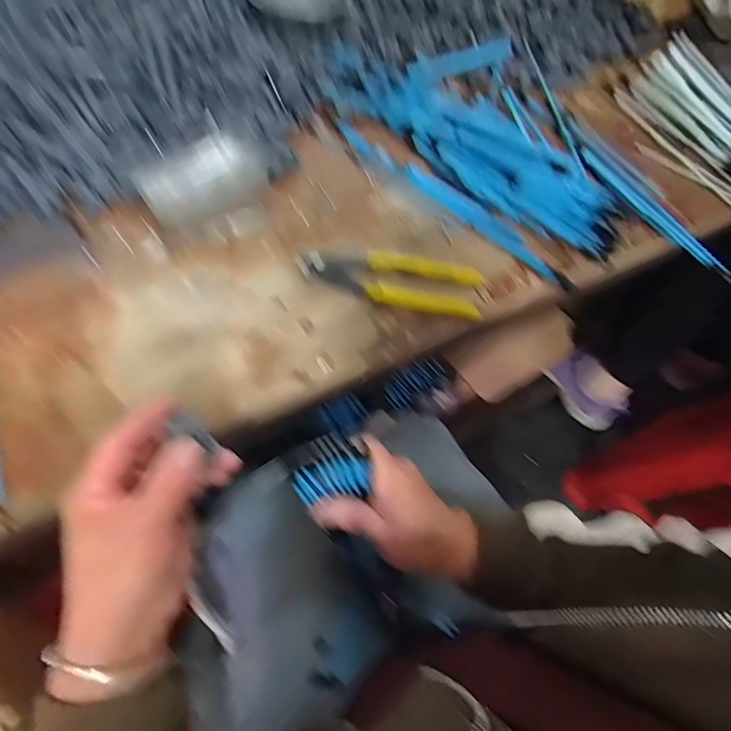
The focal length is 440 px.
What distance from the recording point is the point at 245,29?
1.734ft

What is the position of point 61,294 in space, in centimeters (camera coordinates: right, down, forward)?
(-26.9, -6.3, 39.1)

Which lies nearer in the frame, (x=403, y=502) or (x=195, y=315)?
(x=403, y=502)

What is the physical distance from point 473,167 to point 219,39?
334mm

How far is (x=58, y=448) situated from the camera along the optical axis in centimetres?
32.5

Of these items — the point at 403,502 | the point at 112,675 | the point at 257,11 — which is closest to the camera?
the point at 112,675

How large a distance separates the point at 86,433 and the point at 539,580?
0.349m

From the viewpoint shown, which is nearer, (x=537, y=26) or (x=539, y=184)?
(x=539, y=184)

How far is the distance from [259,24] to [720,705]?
71.9cm

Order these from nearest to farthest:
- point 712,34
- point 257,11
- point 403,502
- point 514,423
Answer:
point 403,502
point 257,11
point 712,34
point 514,423

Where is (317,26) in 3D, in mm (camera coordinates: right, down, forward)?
(-61, -436, 567)

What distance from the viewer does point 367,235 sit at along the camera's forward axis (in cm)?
43.5

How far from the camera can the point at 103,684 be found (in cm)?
21.4

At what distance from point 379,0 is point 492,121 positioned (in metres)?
0.273

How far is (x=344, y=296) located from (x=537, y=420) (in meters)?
0.866

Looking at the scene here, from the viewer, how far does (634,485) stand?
3.241 feet

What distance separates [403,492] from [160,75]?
503 mm

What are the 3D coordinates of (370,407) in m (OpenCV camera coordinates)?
(0.010, 0.087, 0.906)

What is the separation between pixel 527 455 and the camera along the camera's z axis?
114.9cm

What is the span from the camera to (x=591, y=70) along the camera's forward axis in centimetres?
57.7

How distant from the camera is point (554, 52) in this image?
1.903 feet

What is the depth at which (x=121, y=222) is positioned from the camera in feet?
1.407

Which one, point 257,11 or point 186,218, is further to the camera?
point 257,11
